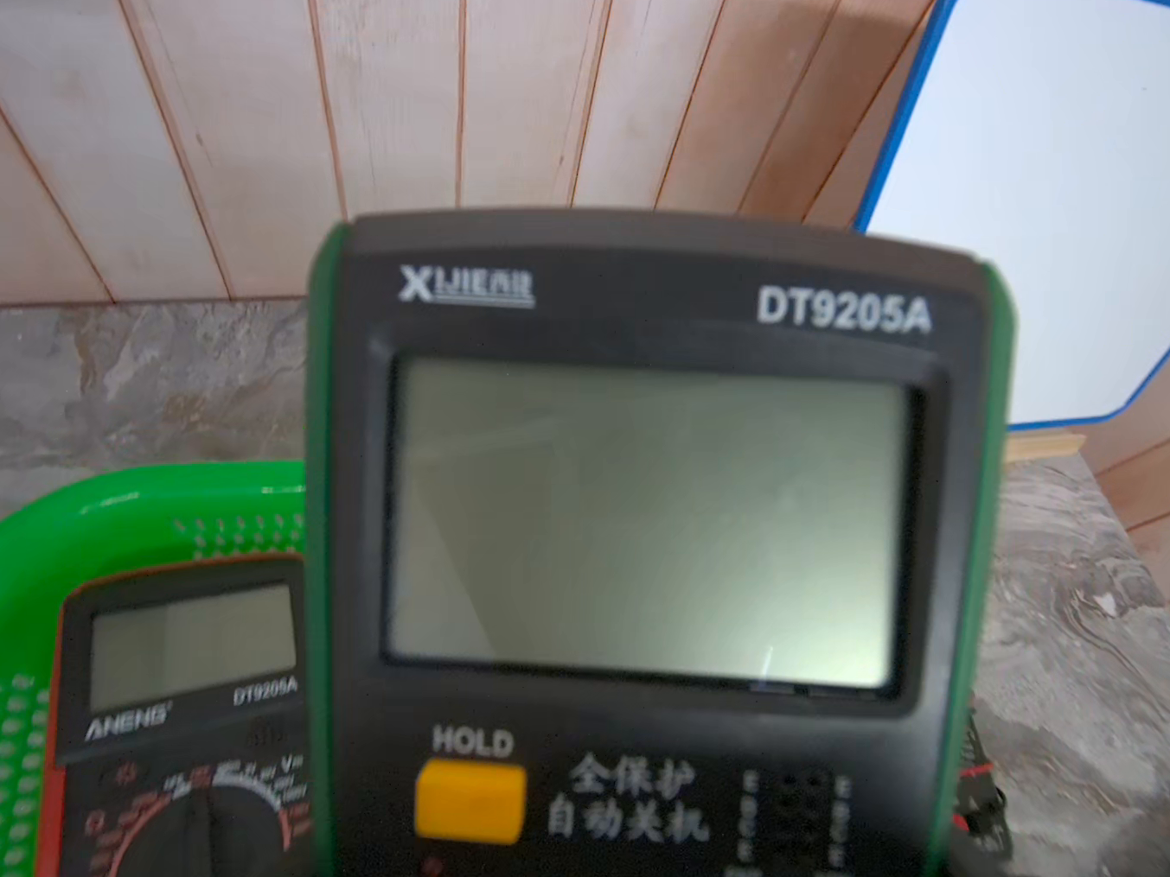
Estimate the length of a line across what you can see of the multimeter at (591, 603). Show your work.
Real size ≈ 7.5 cm
Edge pixels: (308, 603), (981, 603)
Size in the image = 981 - 308 = 673 px
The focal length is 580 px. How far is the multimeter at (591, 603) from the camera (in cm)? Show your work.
Depth = focal length × real size / size in the image = 580 × 7.5 / 673 = 6.5 cm
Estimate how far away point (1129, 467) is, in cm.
53.8
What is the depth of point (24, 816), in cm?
19.4
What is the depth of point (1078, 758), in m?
0.40
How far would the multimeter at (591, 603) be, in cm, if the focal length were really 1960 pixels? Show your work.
Depth = focal length × real size / size in the image = 1960 × 7.5 / 673 = 21.8 cm
